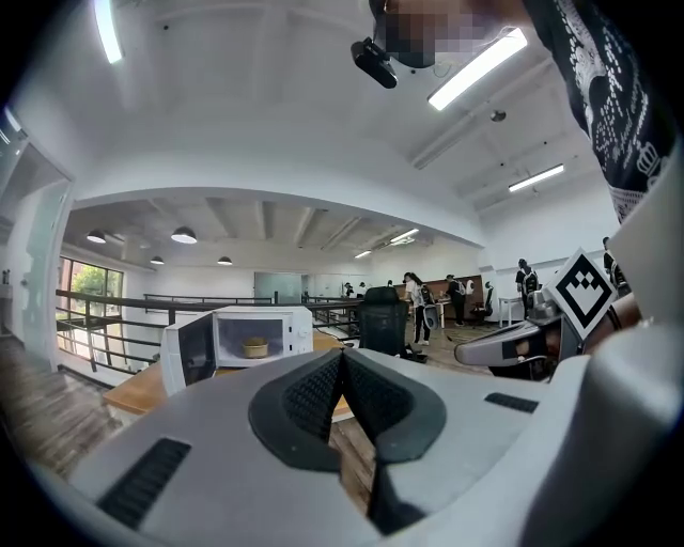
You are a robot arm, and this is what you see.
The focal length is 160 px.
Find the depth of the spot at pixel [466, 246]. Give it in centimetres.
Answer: Its depth is about 396.8 centimetres.
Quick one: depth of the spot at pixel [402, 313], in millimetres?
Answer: 1400 millimetres.
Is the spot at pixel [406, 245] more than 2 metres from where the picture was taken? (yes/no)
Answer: Yes
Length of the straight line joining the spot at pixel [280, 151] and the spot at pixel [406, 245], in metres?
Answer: Roughly 4.582 metres.
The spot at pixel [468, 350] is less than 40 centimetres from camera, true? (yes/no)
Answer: Yes
